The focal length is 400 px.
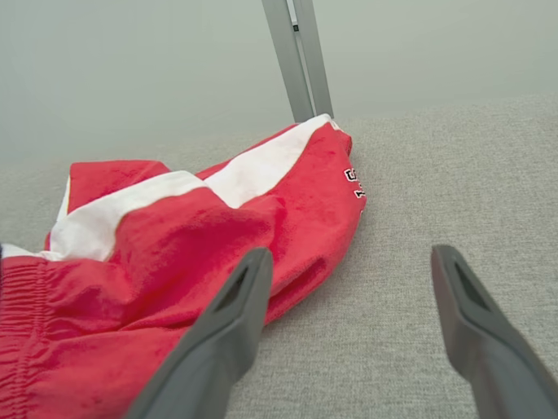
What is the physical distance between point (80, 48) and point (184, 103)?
0.689 ft

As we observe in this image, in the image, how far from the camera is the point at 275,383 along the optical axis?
0.19 m

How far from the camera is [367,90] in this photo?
70.9cm

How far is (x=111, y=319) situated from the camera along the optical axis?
0.19 meters

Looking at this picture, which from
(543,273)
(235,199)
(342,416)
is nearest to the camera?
(342,416)

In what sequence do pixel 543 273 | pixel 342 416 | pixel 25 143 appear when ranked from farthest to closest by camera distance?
pixel 25 143, pixel 543 273, pixel 342 416

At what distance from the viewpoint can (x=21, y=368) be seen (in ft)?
0.55

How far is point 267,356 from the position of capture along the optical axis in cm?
19.8

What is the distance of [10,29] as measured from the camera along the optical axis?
824 millimetres

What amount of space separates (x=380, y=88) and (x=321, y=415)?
63.4cm

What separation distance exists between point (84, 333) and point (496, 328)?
0.577 ft

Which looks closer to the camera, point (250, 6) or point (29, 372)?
point (29, 372)

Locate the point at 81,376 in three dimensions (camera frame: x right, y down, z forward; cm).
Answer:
(-7.9, 6.7, 17.0)

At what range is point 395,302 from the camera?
0.20 metres

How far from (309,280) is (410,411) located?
75 mm

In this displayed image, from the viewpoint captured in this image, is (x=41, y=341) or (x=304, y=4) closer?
(x=41, y=341)

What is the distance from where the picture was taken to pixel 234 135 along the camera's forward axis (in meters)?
0.45

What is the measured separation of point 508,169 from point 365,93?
483mm

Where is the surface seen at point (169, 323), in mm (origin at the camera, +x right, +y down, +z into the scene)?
(-49, 52, 188)

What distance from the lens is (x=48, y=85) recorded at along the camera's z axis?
880 mm

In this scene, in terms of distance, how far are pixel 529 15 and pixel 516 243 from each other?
0.54 m

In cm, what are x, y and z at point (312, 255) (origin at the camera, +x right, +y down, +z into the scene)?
(1.7, 2.3, 19.8)

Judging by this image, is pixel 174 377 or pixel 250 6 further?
pixel 250 6
